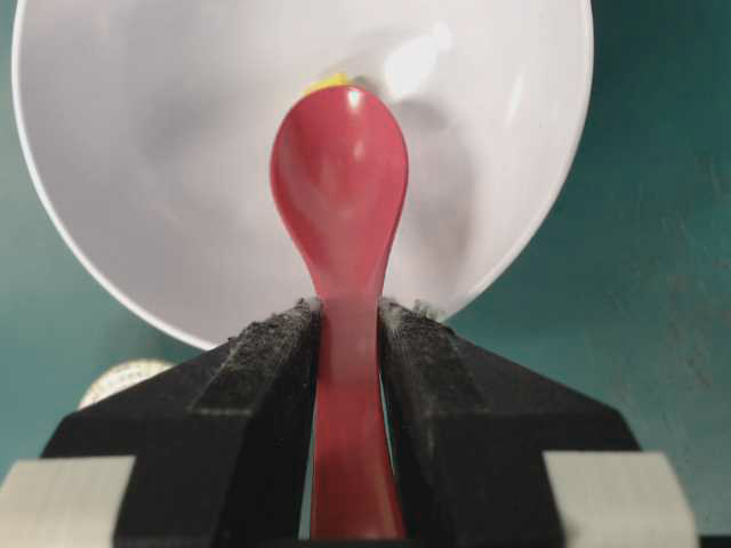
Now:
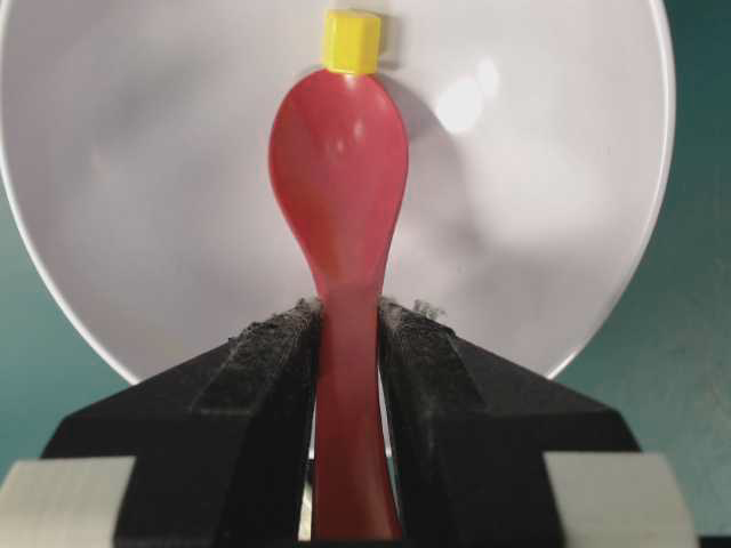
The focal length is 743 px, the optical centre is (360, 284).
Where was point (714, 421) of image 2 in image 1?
[620, 382]
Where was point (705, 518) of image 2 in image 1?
hidden
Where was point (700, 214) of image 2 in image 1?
[628, 183]
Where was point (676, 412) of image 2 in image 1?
[587, 369]
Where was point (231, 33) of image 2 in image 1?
out of view
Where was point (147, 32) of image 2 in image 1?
out of view
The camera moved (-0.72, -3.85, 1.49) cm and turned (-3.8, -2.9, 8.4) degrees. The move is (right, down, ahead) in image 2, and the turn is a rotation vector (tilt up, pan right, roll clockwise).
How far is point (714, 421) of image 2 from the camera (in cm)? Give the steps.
Same point in image 1: (620, 382)
Lens distortion: small
Without the rotation = (620, 382) rotated by (3.8, 2.9, -8.4) degrees = (670, 292)
Parallax in y = 292 - 421 = -129 px
Pixels from centre = 292 - 284 = 8 px
Depth = (focal length * move down - pixels from centre * move ahead) / parallax = (743 * (-3.85) - 8 * 1.49) / (-129) = (-2860.55 - 11.92) / (-129) = -2872.47 / (-129) = 22.3 cm
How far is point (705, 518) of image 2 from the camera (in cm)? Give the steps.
Same point in image 1: hidden, so can't triangulate
Estimated depth: about 23.1 cm
